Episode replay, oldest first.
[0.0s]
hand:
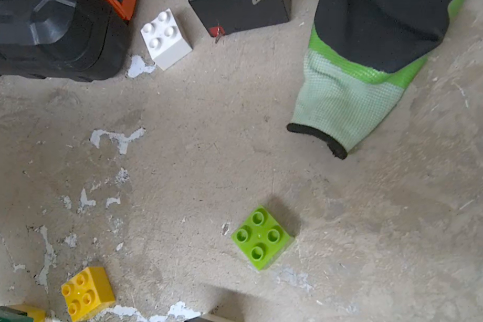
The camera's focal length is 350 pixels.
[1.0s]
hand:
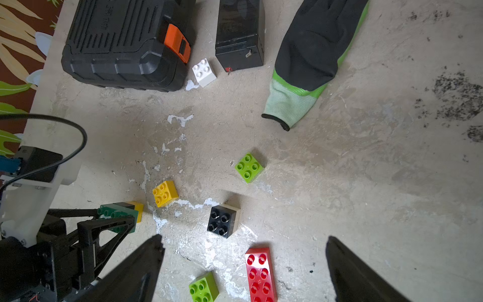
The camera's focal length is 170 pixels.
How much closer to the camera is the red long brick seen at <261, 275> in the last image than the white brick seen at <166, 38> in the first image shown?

78 millimeters

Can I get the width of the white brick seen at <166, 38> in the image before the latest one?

Roughly 31 millimeters

